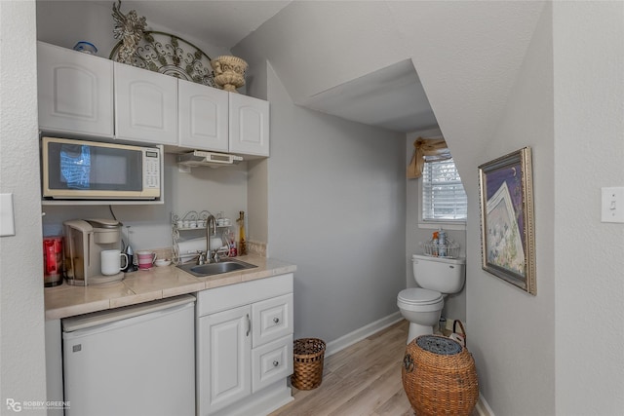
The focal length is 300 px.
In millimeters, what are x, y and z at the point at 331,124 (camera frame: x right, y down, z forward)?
(191, -800, 2895)

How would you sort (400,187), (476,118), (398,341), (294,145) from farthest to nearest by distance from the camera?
(400,187) > (398,341) > (294,145) > (476,118)

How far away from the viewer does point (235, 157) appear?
2.17 m

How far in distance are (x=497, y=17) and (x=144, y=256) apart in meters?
2.34

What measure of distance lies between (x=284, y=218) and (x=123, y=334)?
4.45ft

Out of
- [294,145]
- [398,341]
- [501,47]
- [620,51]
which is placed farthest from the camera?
[398,341]

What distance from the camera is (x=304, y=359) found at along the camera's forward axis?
224 cm

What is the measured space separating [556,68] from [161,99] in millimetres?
1959

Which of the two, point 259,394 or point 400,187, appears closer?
point 259,394

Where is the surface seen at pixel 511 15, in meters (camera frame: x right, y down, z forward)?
(0.85, -0.82, 1.29)

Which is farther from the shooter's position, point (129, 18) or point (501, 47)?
point (129, 18)

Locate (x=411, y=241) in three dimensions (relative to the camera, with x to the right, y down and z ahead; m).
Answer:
(1.23, 0.41, 3.74)

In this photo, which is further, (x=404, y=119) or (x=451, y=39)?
(x=404, y=119)

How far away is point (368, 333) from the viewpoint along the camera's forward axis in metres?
3.22

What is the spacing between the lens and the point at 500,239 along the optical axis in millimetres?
1670

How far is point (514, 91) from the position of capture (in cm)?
149

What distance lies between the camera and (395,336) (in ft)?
10.5

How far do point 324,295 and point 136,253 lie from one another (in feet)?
5.24

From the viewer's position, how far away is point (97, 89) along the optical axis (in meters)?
1.60

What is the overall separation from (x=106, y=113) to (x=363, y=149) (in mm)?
2300

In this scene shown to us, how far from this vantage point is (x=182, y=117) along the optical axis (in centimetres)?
191

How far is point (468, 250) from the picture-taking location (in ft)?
7.55

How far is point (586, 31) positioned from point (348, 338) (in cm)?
281
